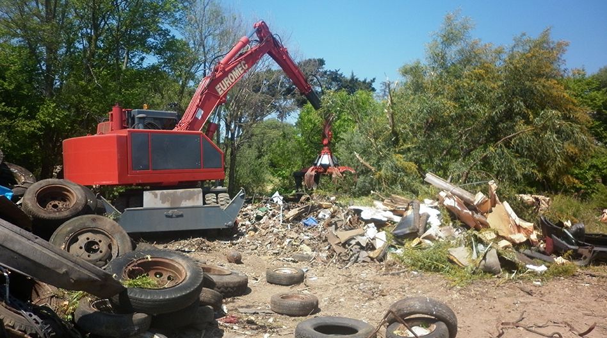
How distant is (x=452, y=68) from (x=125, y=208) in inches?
380

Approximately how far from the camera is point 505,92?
13469 mm

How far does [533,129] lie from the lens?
13023 mm

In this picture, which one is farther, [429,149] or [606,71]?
[606,71]

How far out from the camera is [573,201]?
551 inches

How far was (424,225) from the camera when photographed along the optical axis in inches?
384

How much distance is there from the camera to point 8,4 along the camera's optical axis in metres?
14.9

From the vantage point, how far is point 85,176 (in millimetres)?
10766

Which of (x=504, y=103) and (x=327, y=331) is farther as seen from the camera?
(x=504, y=103)

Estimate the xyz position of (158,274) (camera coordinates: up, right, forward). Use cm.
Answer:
(-127, -174, 627)

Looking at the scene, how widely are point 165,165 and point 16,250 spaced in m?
6.47

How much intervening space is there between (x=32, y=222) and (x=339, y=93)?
11102 mm

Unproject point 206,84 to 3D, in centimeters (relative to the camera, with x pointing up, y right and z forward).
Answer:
(201, -230, 1244)

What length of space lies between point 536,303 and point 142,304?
17.4 feet

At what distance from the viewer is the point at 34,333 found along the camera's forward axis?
446cm

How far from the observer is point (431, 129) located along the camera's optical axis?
1377 cm

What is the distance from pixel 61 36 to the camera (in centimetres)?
1558

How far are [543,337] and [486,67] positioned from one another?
31.1ft

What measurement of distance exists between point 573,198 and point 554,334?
10.1 metres

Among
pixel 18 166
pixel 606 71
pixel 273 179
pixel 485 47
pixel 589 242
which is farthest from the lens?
pixel 606 71

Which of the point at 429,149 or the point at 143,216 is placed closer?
the point at 143,216

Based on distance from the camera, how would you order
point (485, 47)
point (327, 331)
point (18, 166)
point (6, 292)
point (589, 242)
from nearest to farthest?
1. point (6, 292)
2. point (327, 331)
3. point (589, 242)
4. point (18, 166)
5. point (485, 47)

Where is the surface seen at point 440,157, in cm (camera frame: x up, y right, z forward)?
(30, 360, 1374)
